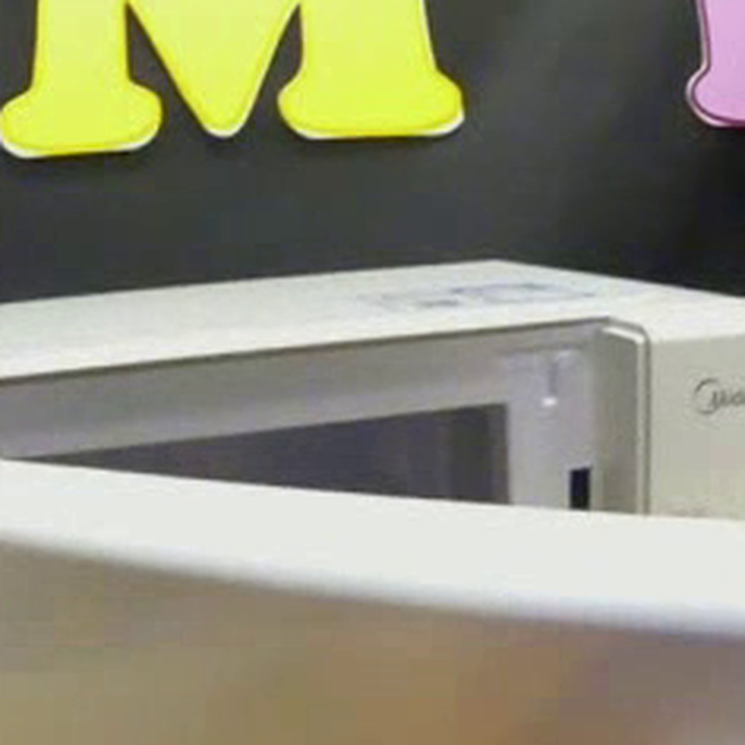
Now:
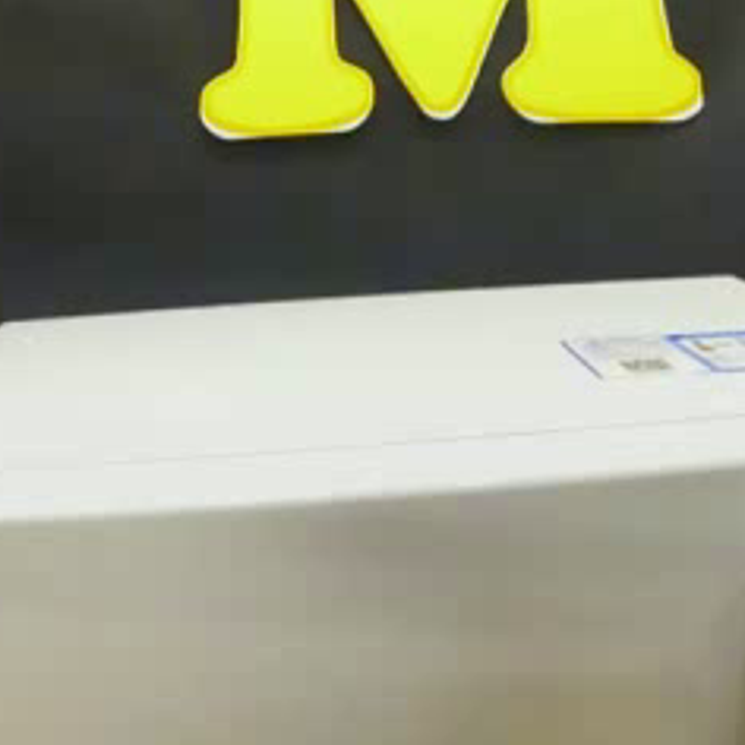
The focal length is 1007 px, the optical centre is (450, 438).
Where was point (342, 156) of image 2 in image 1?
[130, 172]
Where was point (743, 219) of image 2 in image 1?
[501, 220]
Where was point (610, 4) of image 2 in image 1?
[379, 29]
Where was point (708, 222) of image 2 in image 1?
[469, 223]
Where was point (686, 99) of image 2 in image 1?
[447, 115]
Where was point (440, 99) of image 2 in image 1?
[221, 118]
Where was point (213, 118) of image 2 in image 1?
[9, 138]
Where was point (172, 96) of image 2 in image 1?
out of view
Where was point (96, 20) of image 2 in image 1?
out of view
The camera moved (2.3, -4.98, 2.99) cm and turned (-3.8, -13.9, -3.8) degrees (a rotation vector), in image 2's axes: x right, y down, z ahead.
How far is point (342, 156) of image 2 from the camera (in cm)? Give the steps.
Same point in image 1: (130, 172)
Lens distortion: too large to triangulate
Depth by eye ≈ 62.0 cm
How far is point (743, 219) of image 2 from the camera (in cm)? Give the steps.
Same point in image 1: (501, 220)
Lens distortion: too large to triangulate
Depth by eye ≈ 67.1 cm
